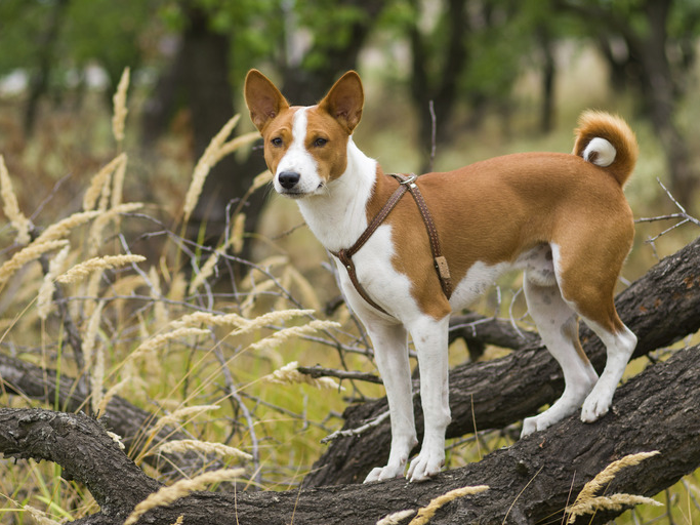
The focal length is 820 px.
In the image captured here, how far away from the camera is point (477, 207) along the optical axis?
339 centimetres

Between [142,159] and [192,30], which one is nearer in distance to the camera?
[192,30]

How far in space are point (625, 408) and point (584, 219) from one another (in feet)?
2.50

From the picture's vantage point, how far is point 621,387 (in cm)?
336

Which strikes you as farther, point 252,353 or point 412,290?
point 252,353

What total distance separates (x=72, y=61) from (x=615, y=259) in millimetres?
24132

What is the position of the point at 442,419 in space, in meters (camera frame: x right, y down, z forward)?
(0.37, 0.63, 3.28)

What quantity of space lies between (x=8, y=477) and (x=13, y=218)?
1289mm

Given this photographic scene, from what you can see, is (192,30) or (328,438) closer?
(328,438)

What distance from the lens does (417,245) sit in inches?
128

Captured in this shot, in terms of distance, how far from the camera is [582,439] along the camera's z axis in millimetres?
3164

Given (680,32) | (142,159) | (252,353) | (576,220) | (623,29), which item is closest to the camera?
(576,220)

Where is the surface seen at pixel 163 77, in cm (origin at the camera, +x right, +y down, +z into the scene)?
(-468, -464, 2039)

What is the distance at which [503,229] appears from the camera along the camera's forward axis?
340cm

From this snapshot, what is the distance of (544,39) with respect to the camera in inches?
1105

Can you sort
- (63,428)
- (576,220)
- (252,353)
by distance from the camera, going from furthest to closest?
(252,353), (576,220), (63,428)

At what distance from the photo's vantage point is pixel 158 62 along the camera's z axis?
2318 cm

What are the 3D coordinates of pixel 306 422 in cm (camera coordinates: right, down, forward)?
(-24, 91, 463)

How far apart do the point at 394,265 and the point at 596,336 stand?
48.6 inches

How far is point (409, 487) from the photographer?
3194mm

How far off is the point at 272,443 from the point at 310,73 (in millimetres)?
6055

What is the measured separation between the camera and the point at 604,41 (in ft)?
94.9

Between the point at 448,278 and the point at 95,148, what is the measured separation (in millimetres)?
17194
